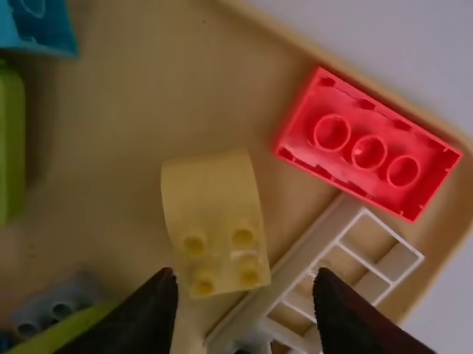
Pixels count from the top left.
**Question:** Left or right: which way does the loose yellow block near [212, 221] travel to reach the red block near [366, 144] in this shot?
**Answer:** right

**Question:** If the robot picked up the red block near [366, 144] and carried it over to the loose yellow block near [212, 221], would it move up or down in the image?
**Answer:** down

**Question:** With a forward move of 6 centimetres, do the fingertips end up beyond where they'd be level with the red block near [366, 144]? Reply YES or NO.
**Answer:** YES

